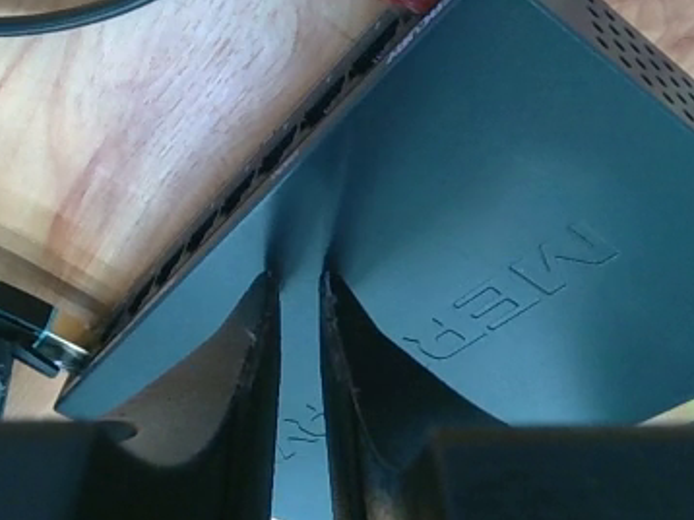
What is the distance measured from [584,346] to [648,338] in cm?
1.2

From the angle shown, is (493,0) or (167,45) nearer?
(493,0)

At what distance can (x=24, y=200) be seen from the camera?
175mm

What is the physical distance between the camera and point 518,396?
0.544 feet

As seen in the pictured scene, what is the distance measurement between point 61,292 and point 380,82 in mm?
122

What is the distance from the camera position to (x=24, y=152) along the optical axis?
0.16m

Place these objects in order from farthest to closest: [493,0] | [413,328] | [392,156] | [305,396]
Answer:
[305,396] → [413,328] → [392,156] → [493,0]

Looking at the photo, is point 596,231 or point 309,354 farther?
point 309,354

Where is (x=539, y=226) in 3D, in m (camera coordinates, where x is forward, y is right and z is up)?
(0.131, 0.033, 0.006)

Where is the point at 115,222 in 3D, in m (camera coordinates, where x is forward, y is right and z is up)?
(0.177, -0.055, 0.009)

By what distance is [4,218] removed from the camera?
180mm

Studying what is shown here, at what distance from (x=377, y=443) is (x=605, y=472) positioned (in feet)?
0.13

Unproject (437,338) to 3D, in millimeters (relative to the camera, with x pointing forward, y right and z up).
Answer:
(155, 18, -16)

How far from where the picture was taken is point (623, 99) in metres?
0.11

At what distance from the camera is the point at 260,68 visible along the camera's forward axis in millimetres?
142

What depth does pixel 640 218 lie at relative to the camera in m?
0.13

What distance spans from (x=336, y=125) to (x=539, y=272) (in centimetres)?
4.7

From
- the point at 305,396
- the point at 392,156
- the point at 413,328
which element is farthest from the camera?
the point at 305,396

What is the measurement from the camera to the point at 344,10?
0.13m

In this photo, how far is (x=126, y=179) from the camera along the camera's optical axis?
16.7 centimetres

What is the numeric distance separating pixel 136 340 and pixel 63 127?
0.05 m

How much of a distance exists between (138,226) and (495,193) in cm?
9.0

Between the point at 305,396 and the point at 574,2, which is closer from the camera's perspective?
the point at 574,2
